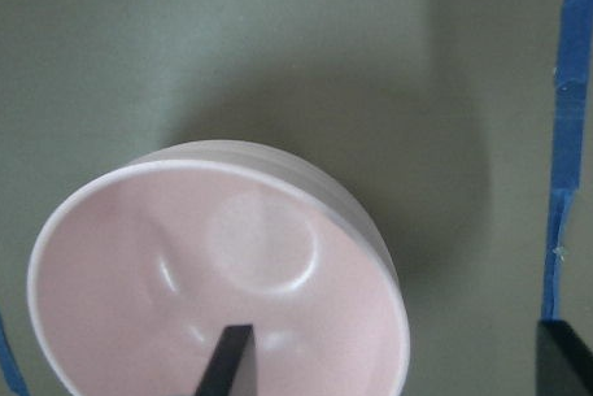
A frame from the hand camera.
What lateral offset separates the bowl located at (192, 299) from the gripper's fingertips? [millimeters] 76 millimeters to the left
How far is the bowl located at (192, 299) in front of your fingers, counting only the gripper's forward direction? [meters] approx. 0.083 meters
